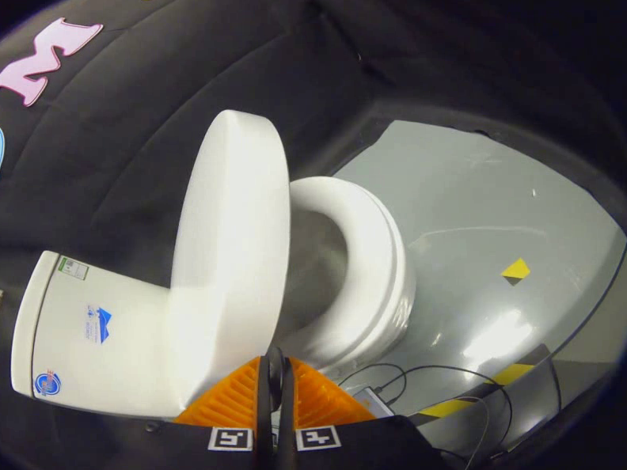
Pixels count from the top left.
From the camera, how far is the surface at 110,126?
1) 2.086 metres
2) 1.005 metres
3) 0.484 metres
3)
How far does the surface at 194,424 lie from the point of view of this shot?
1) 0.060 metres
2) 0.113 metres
1)
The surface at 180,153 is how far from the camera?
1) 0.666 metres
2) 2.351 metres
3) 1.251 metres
1)
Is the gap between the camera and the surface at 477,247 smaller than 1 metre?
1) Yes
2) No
1)
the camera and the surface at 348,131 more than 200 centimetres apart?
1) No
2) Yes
1)
